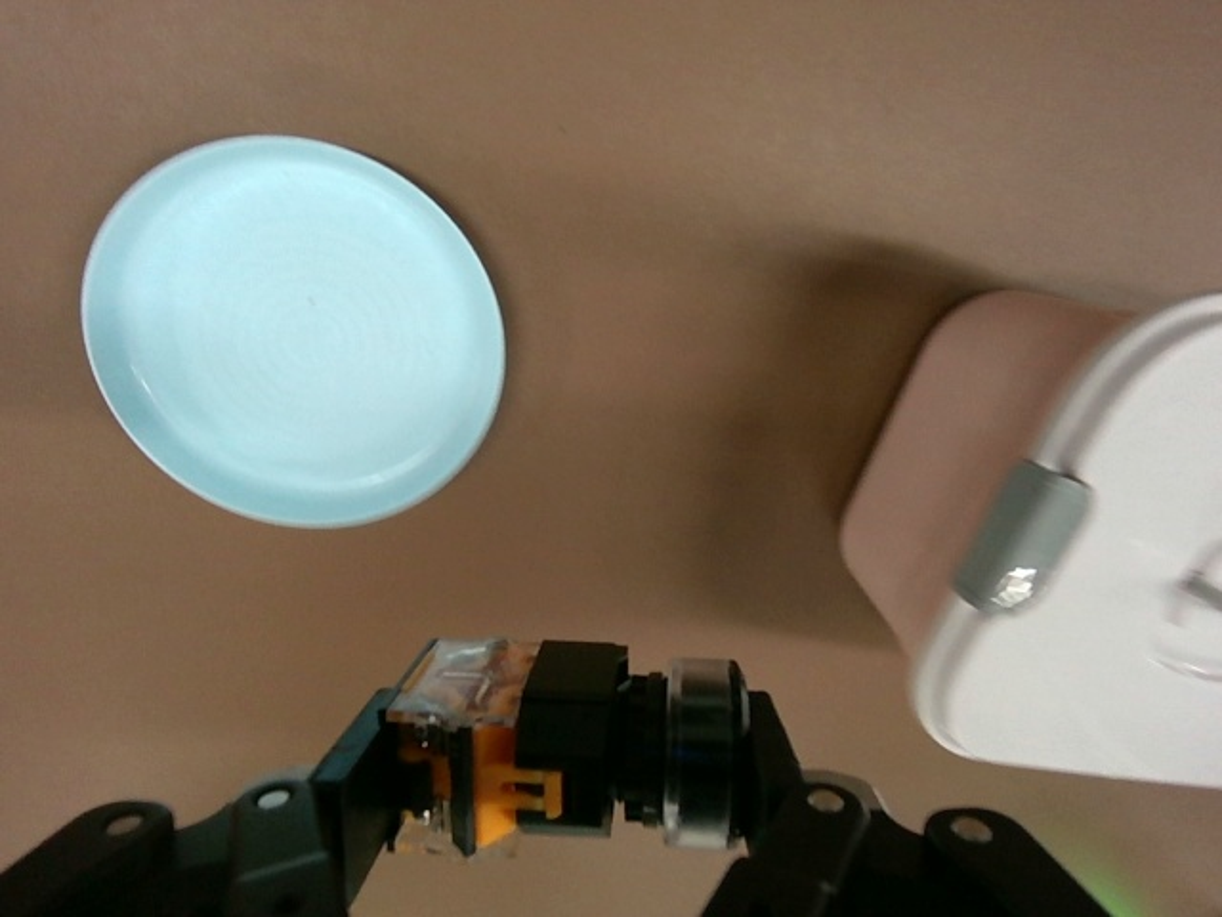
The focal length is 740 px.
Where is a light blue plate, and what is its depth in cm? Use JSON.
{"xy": [294, 335], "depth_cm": 35.6}
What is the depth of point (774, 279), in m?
0.40
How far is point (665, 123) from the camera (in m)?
0.35
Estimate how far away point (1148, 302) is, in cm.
44.8
